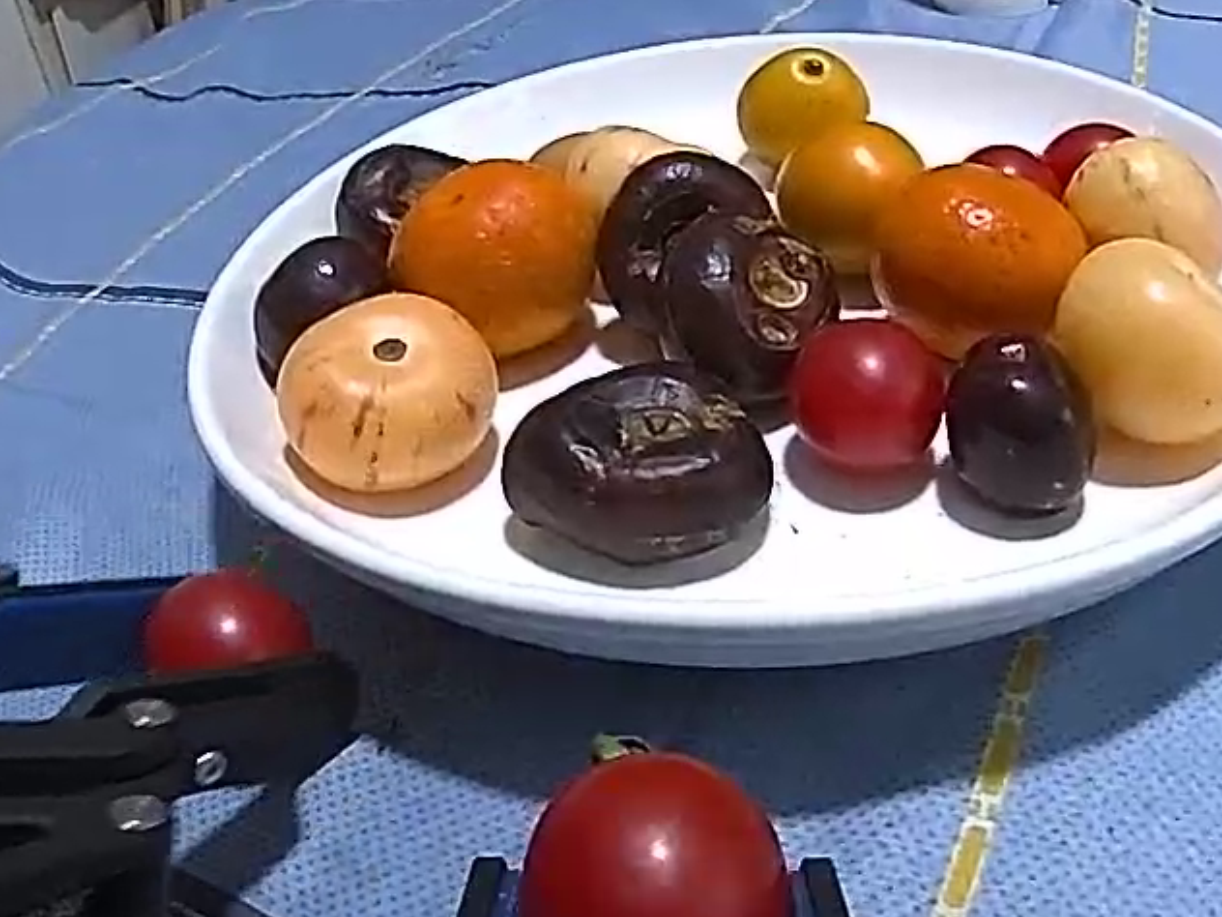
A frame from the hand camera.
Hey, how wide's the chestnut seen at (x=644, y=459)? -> The real-world width of the chestnut seen at (x=644, y=459) is close to 4.6cm.
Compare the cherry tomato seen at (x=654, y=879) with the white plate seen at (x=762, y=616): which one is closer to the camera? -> Of the two, the cherry tomato seen at (x=654, y=879) and the white plate seen at (x=762, y=616), the one nearest the camera is the cherry tomato.
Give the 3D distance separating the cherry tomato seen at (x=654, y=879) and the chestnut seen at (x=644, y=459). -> From the cherry tomato seen at (x=654, y=879) to the chestnut seen at (x=644, y=459) it is 10.4cm.
